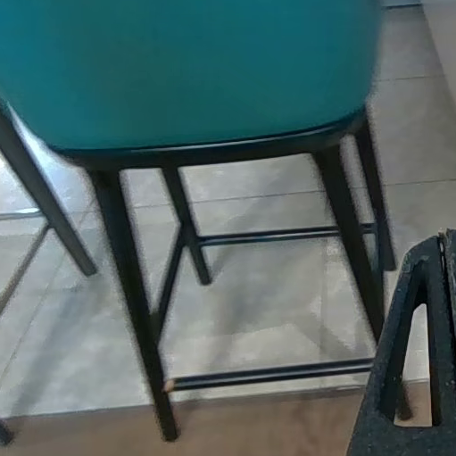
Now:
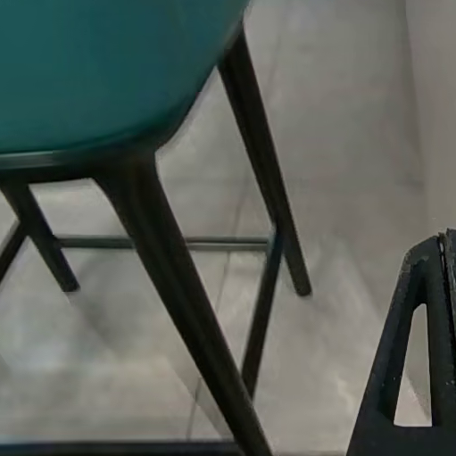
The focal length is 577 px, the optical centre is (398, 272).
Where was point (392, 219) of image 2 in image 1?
[451, 208]
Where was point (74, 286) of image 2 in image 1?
[209, 280]
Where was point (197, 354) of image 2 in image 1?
[359, 281]
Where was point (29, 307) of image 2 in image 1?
[177, 298]
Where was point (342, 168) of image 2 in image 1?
[402, 172]
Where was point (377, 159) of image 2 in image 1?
[430, 163]
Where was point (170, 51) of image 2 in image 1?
[370, 68]
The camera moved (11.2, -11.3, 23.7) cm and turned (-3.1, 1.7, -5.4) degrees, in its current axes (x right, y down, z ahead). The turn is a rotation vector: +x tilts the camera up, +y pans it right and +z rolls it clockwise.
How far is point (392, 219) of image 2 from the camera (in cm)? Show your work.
Match in image 1: (451, 208)
Lens distortion: small
With the camera's turn undone = (451, 208) rotated by (3.1, -1.7, 5.4) degrees = (441, 181)
Disparity in x = 441 - 392 = 49 px
Pixels from centre = 441 - 398 = 43 px
Depth = (focal length * move right - pixels from centre * move ahead) / disparity = (577 * 11.2 - 43 * 23.7) / 49 = (6462.4 - 1019.1) / 49 = 5443.3 / 49 = 111.1 cm
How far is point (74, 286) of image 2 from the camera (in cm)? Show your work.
Match in image 1: (209, 280)
Lens distortion: small
With the camera's turn undone = (209, 280) rotated by (3.1, -1.7, 5.4) degrees = (191, 230)
Disparity in x = 191 - 74 = 117 px
Pixels from centre = 191 - 398 = -207 px
Depth = (focal length * move right - pixels from centre * move ahead) / disparity = (577 * 11.2 - (-207) * 23.7) / 117 = (6462.4 - (-4905.9)) / 117 = 11368.3 / 117 = 97.2 cm
